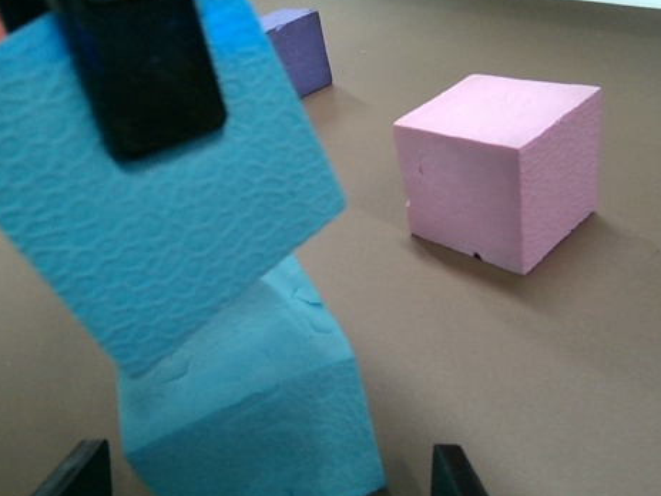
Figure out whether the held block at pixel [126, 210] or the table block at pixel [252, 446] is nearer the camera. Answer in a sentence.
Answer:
Weighing the table block at pixel [252, 446] against the held block at pixel [126, 210] for camera distance, the nearer is the held block.
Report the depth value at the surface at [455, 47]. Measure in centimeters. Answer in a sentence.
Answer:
Looking through the camera, the surface at [455, 47] is about 50.4 cm away.
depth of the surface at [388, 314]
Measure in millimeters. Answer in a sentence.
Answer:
The distance between the lens and the surface at [388, 314] is 242 mm.
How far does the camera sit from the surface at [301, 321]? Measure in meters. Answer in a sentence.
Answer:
From where the picture was taken, the surface at [301, 321] is about 0.156 m away.
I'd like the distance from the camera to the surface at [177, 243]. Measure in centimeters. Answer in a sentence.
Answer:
The camera is separated from the surface at [177, 243] by 11.5 cm.
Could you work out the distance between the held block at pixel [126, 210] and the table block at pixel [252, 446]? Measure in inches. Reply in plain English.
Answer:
Straight-line distance, the held block at pixel [126, 210] to the table block at pixel [252, 446]: 2.9 in.
